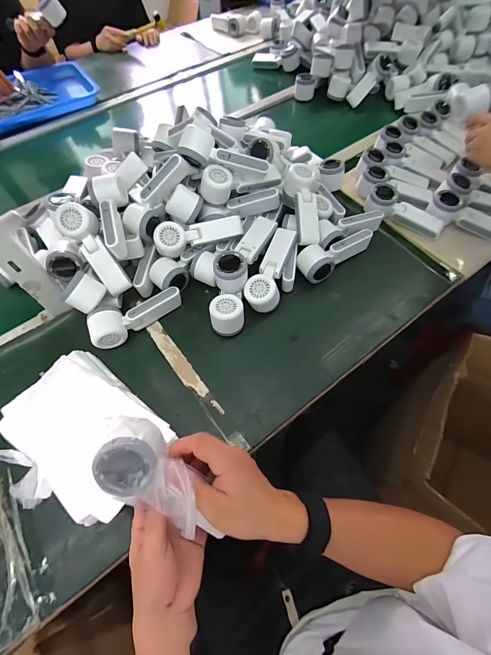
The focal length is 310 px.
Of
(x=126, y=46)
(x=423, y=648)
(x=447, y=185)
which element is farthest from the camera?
(x=126, y=46)

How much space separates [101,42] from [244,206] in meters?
1.168

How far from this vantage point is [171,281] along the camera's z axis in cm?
57.3

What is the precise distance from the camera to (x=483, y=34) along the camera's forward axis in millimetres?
907

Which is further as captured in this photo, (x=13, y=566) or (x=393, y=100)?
(x=393, y=100)

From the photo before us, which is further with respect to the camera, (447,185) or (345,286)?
(447,185)

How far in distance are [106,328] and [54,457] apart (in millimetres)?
205

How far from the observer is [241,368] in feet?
1.761

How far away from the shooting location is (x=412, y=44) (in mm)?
900

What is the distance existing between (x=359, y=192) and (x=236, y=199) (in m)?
0.304

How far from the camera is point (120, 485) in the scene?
0.292 m

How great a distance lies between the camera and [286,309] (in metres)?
0.590

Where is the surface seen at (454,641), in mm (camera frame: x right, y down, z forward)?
(159, 239, 239)

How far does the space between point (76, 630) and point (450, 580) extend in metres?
0.586

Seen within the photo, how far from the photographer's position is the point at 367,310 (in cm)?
58.5

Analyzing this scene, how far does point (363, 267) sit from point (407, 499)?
48.9 centimetres

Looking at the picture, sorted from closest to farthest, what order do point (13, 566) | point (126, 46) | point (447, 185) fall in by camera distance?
1. point (13, 566)
2. point (447, 185)
3. point (126, 46)

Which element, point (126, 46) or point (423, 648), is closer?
point (423, 648)

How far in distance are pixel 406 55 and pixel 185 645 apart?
1.363 meters

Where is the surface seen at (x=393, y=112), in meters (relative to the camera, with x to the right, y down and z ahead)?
(0.431, -0.630, 0.916)

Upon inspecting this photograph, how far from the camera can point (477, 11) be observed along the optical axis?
884mm

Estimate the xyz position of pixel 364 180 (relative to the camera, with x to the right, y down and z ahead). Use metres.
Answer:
(0.268, -0.330, 0.702)

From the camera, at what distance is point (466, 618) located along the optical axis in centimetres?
26.5
